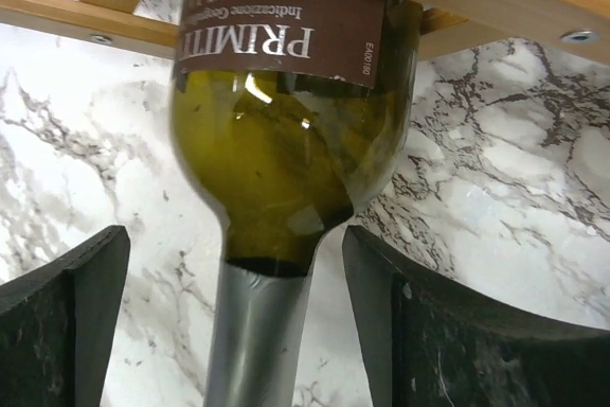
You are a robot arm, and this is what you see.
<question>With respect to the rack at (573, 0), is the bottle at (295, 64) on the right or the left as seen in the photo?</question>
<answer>Left</answer>
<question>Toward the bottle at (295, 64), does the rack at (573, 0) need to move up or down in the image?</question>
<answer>Down</answer>
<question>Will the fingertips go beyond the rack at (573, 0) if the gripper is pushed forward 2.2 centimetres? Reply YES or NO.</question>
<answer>YES</answer>
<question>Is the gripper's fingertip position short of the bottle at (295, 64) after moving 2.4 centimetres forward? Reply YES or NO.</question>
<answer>NO</answer>
